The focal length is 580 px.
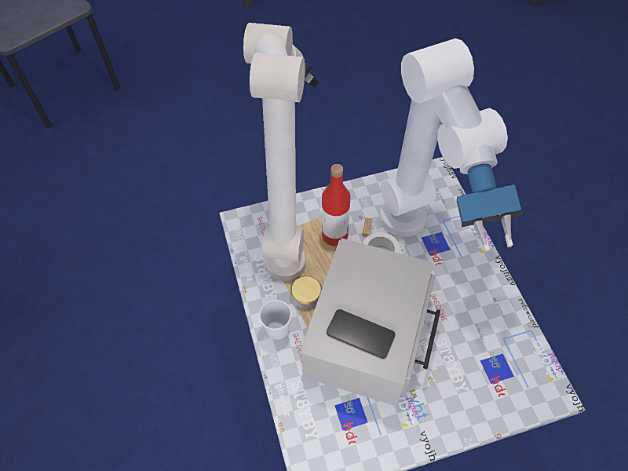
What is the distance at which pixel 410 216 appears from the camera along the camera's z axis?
5.398ft

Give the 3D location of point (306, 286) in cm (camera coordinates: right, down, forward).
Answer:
(-2.0, 13.5, 156.1)

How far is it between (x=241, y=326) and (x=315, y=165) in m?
0.835

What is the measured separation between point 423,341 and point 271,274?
0.443 meters

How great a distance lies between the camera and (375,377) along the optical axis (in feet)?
4.284

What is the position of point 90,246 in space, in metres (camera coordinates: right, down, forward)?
(-0.925, 0.044, 2.422)

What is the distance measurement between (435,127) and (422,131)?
29mm

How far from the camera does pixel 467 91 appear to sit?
123.8 centimetres

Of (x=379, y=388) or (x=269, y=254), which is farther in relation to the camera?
(x=269, y=254)

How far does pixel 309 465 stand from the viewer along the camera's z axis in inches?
53.18

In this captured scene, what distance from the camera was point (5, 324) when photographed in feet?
7.333

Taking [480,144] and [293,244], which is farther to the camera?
[293,244]

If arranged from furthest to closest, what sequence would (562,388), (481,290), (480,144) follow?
(481,290) > (562,388) > (480,144)

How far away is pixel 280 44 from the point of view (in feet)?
4.144

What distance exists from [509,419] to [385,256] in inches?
19.25

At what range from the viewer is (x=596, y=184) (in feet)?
8.397

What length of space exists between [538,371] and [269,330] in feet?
2.236

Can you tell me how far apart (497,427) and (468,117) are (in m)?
0.731

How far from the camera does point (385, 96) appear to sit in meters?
2.866

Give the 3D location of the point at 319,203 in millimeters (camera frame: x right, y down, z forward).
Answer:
(18, -95, 1752)

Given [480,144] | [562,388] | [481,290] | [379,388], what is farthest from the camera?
[481,290]

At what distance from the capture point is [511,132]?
8.960ft

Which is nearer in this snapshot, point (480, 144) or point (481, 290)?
point (480, 144)
